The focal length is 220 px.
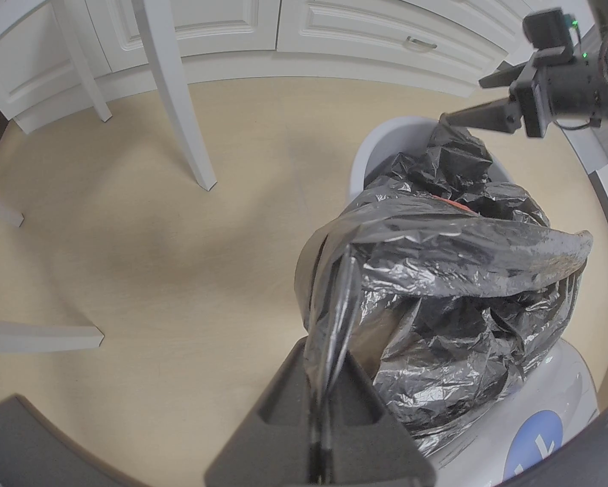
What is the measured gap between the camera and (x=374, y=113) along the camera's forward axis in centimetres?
51.5

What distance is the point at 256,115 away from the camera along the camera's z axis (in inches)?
17.85

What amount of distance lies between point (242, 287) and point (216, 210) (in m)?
0.143

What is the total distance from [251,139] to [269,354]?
405mm

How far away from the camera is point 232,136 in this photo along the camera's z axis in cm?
42.7

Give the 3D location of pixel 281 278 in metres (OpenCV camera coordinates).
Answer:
(-0.036, 0.057, 0.358)

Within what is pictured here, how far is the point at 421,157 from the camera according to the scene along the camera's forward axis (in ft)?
0.642

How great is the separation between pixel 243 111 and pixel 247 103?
0.097 ft

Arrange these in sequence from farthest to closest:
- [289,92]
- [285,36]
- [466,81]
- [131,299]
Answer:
[466,81] > [289,92] > [285,36] > [131,299]

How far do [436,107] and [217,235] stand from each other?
2.503ft

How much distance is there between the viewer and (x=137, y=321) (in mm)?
302

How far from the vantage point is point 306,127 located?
18.21 inches

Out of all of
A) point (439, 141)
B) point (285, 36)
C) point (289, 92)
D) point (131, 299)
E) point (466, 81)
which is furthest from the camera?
point (466, 81)

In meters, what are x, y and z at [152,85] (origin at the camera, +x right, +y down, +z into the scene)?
(-0.395, -0.390, 0.420)

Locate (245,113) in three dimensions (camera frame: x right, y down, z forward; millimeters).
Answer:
(-139, -295, 451)

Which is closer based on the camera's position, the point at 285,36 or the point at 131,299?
the point at 131,299

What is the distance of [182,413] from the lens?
0.868 ft

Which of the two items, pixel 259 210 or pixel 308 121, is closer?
pixel 259 210

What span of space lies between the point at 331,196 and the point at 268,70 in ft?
1.288

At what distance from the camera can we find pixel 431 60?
0.475m

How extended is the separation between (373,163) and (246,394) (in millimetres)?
346

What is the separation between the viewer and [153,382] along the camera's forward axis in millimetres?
273
